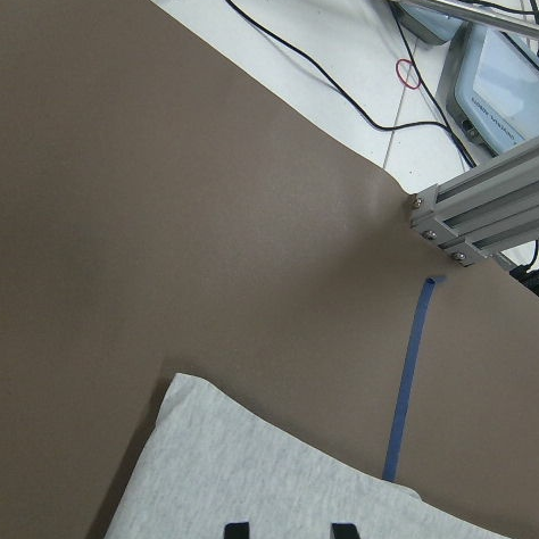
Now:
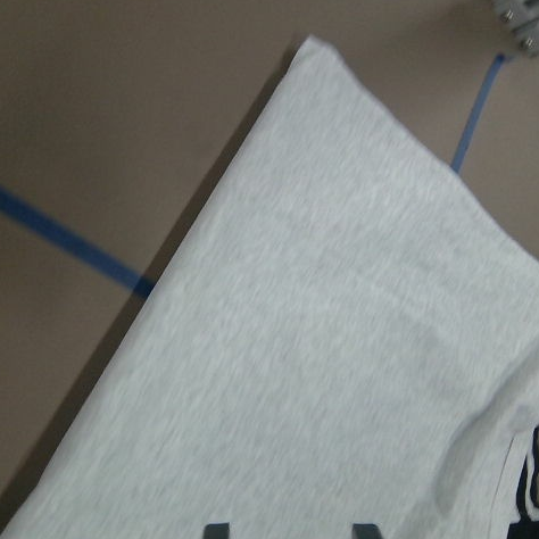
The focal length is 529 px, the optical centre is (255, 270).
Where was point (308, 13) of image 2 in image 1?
[169, 343]
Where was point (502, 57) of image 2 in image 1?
[432, 280]
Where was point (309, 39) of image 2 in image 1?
[177, 381]
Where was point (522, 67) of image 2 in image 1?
[458, 280]
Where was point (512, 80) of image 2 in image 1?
[449, 301]
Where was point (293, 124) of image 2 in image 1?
[163, 510]
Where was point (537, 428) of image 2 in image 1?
out of view
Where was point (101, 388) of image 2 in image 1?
out of view
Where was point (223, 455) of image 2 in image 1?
out of view
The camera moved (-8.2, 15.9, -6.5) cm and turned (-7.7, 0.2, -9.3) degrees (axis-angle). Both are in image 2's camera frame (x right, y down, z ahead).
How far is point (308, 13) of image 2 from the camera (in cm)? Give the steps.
In image 1: (169, 343)
Lens distortion: small
With the camera's turn undone = (169, 343) rotated by (7.7, -0.2, 9.3) degrees = (163, 257)
Parallax in y = 257 - 13 = 244 px
Pixels from centre = 257 - 270 = -13 px
Depth = (focal length * move down - pixels from centre * move ahead) / parallax = (529 * 15.9 - (-13) * (-6.5)) / 244 = (8411.1 - 84.5) / 244 = 8326.6 / 244 = 34.1 cm
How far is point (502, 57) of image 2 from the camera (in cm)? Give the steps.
In image 1: (432, 280)
Lens distortion: small
With the camera's turn undone = (432, 280) rotated by (7.7, -0.2, 9.3) degrees = (432, 237)
Parallax in y = 237 - 57 = 180 px
Pixels from centre = 237 - 270 = -33 px
Depth = (focal length * move down - pixels from centre * move ahead) / parallax = (529 * 15.9 - (-33) * (-6.5)) / 180 = (8411.1 - 214.5) / 180 = 8196.6 / 180 = 45.5 cm
